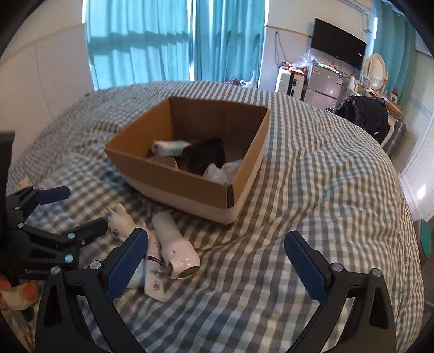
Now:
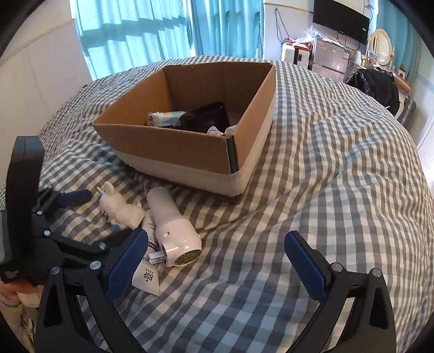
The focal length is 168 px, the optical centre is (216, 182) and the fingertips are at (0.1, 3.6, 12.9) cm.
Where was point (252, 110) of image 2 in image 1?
[249, 158]
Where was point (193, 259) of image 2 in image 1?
[192, 273]
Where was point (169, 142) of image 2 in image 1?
[174, 178]
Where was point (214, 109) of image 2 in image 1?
[214, 145]
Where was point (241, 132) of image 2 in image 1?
[238, 178]
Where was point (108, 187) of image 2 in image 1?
[120, 209]
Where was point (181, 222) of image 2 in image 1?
[184, 243]
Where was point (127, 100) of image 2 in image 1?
[134, 128]
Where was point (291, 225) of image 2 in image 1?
[272, 249]
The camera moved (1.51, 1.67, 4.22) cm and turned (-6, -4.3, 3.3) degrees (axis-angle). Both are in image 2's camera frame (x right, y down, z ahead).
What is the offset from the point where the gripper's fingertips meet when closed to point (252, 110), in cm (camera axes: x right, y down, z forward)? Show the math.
In image 1: (249, 158)
Lens distortion: too large to triangulate
Depth: about 13.8 cm
Right of the camera: about 3.2 cm
Down from the camera: about -6.5 cm
From the fingertips = (right, down, depth) - fingertips = (3.2, -6.5, 13.8) - (0.1, 3.6, 12.9) = (3.1, -10.1, 0.9) cm
If I closed now, would that point be between the fingertips? no
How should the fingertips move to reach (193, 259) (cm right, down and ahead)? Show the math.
In image 1: (192, 273)
Lens distortion: large, but it has little effect on this depth
With the camera's turn undone = (192, 273) rotated by (6, 4.3, -3.3) degrees = (210, 252)
Disparity in x = 210 - 193 = 17 px
Pixels from centre = 210 - 216 = -6 px
Depth = (focal length * move right - pixels from centre * move ahead) / disparity = (168 * 1.51 - (-6) * 4.22) / 17 = (253.68 - (-25.32)) / 17 = 279 / 17 = 16.4 cm
Right of the camera: about -2.5 cm
Down from the camera: about 8.2 cm
From the fingertips = (right, down, depth) - fingertips = (-2.5, 8.2, 16.4) - (0.1, 3.6, 12.9) = (-2.6, 4.6, 3.5) cm
If I closed now, would that point be between the fingertips? no
